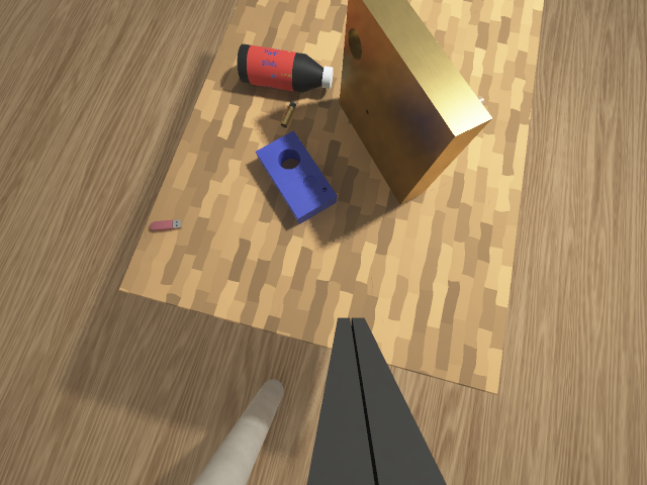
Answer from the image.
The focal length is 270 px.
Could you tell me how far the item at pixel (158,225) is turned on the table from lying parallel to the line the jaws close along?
6°

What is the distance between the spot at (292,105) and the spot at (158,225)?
283 millimetres

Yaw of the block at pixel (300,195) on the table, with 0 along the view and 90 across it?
33°

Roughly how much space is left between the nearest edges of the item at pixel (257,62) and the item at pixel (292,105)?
17 millimetres

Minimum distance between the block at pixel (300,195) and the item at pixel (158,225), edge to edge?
148 millimetres

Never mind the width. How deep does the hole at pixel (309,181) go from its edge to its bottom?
3 millimetres

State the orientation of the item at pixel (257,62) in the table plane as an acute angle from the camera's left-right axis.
11°

